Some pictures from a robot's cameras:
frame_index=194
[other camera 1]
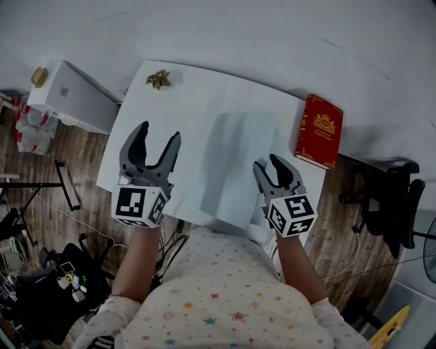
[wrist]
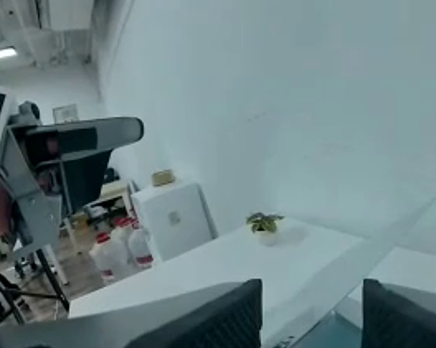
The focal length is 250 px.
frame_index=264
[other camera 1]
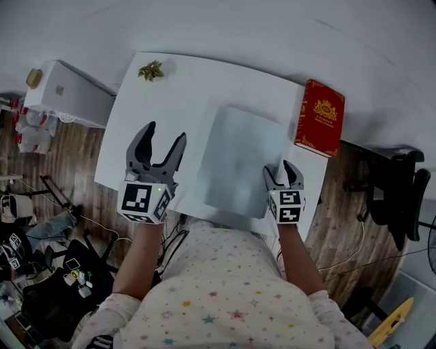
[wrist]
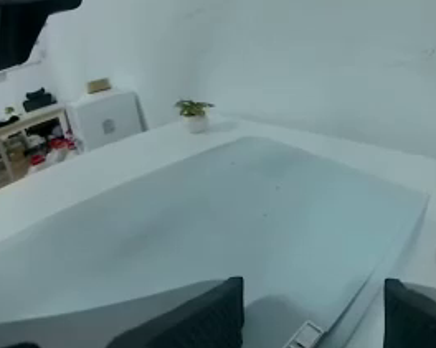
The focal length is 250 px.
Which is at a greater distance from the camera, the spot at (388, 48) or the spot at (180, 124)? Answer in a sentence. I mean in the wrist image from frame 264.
When the spot at (388, 48) and the spot at (180, 124) are compared by camera distance, the farther is the spot at (180, 124).

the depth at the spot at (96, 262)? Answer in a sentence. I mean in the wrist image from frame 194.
The camera sees the spot at (96, 262) at a depth of 204.5 centimetres.

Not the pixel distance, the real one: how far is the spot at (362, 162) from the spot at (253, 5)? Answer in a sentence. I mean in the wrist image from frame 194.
A string stretched from the spot at (362, 162) to the spot at (253, 5) would measure 52.0 centimetres.

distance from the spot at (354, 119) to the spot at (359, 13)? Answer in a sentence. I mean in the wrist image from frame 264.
The spot at (354, 119) and the spot at (359, 13) are 20.5 centimetres apart.

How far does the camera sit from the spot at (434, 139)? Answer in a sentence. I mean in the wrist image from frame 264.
The z-distance from the camera to the spot at (434, 139) is 31.3 centimetres.

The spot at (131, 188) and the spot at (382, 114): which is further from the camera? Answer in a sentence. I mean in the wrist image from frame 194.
Between the spot at (131, 188) and the spot at (382, 114), the one lying at greater depth is the spot at (131, 188).

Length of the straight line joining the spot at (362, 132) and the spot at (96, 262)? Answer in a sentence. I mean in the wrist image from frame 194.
The distance from the spot at (362, 132) to the spot at (96, 262) is 220.8 centimetres.

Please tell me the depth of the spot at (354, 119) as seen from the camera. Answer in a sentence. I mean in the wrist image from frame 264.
Measured from the camera, the spot at (354, 119) is 42.9 centimetres away.

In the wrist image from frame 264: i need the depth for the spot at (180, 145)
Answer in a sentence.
The distance from the camera to the spot at (180, 145) is 56.6 centimetres.

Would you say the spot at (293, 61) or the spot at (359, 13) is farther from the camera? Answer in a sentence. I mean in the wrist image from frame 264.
Between the spot at (293, 61) and the spot at (359, 13), the greater distance from the camera belongs to the spot at (293, 61).

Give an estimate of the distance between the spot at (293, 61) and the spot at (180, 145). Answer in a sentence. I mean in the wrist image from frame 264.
The spot at (293, 61) and the spot at (180, 145) sit about 30.5 centimetres from each other.

